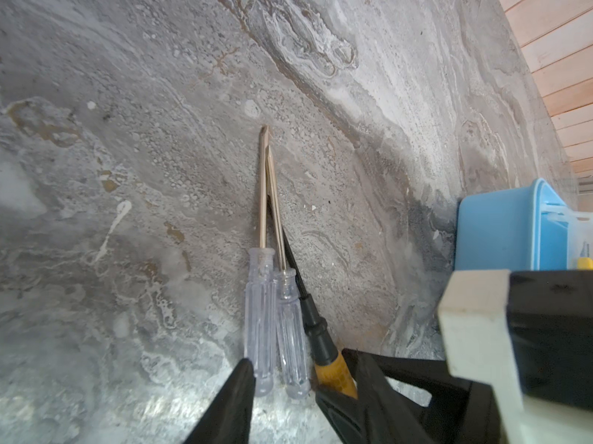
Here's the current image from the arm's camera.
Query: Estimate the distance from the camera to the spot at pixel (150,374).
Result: about 0.121 m
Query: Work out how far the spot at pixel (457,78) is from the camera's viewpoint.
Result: about 0.295 m
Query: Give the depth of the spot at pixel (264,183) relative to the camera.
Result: about 0.156 m
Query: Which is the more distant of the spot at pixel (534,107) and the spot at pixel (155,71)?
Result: the spot at pixel (534,107)
